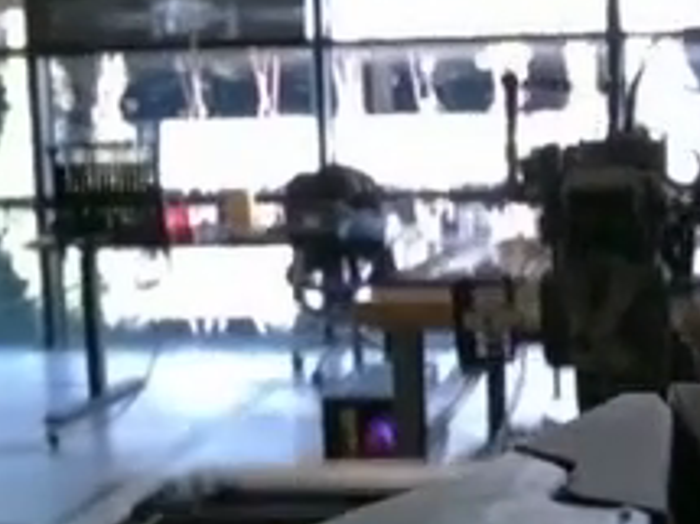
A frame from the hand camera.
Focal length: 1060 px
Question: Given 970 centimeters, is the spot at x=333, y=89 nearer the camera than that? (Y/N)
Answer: Y.

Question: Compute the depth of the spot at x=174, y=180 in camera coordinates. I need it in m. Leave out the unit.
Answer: 4.472

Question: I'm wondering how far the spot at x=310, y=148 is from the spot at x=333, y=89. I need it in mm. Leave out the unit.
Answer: 255

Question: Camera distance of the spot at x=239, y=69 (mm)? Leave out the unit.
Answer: 4469

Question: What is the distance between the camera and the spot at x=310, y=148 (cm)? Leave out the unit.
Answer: 439.6

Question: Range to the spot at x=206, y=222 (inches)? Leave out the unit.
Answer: 167.8

